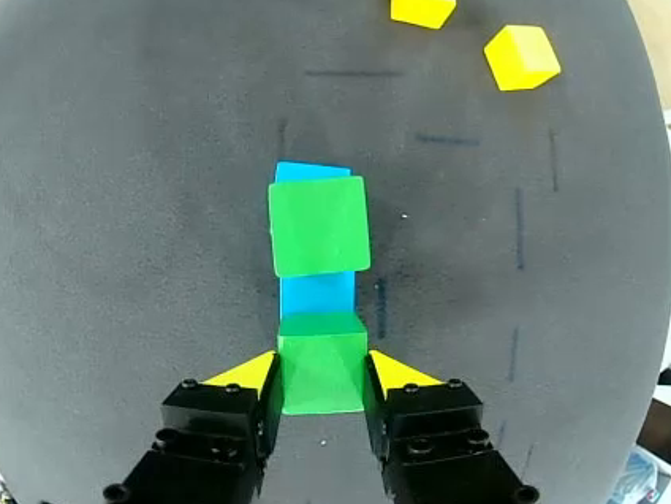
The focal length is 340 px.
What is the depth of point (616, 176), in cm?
17.3
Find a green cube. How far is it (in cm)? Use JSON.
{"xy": [315, 214], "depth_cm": 10.2}
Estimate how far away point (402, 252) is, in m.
0.164
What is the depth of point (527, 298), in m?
0.169
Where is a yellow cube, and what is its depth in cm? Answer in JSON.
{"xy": [519, 54], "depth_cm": 14.0}
